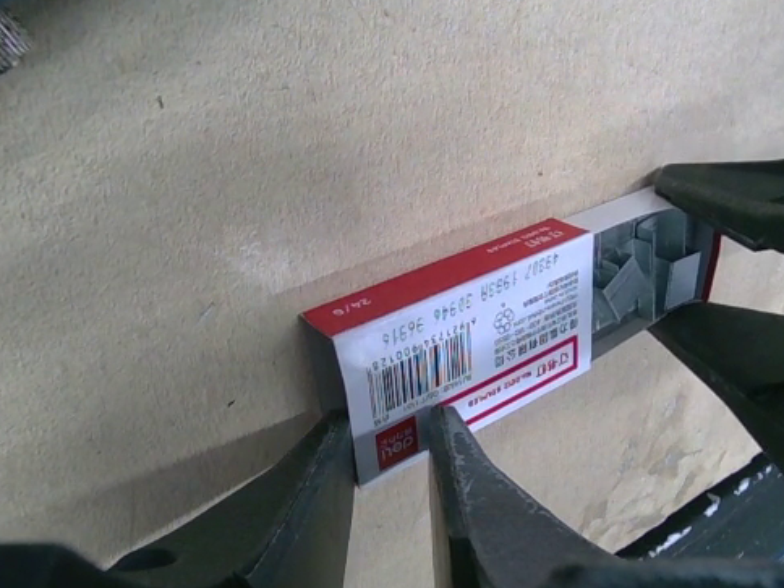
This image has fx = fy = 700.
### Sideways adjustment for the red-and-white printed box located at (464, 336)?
1.5 centimetres to the right

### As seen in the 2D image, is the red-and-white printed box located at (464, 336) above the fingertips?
yes

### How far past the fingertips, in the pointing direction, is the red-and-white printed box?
1.3 centimetres

